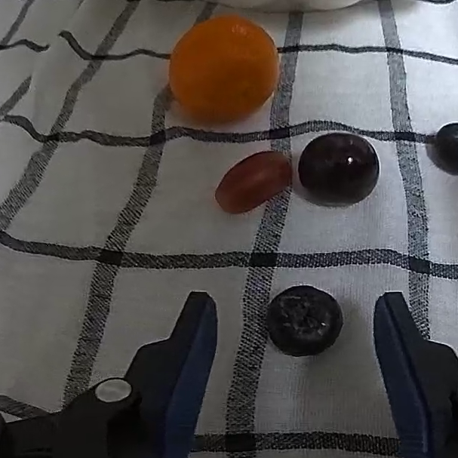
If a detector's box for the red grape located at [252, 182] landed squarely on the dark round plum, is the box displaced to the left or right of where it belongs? right
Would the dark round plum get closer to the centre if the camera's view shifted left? no
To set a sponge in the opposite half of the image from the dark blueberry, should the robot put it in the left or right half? left
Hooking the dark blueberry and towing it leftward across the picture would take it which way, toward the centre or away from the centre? toward the centre
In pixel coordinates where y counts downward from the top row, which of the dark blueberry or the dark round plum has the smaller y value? the dark round plum
